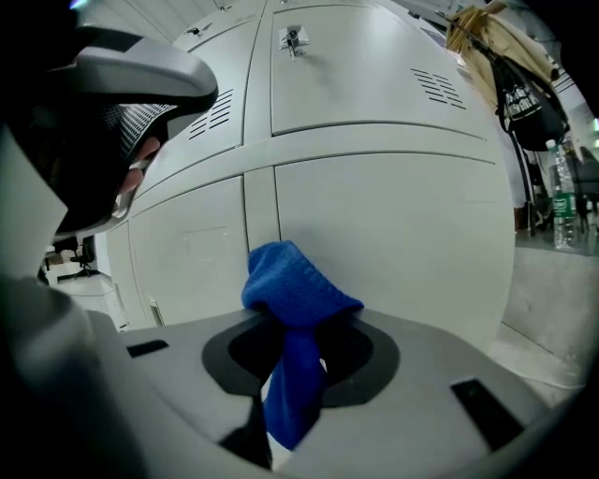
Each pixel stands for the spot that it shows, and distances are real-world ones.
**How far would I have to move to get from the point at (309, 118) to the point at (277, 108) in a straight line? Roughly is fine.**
Around 4 centimetres, point to point.

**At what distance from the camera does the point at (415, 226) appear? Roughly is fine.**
That's 10 centimetres.

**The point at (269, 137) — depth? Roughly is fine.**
Estimated at 12 centimetres.

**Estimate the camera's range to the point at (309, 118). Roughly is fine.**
Approximately 11 centimetres.

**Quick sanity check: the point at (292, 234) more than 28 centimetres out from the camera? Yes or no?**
No

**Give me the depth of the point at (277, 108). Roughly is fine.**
About 11 centimetres.

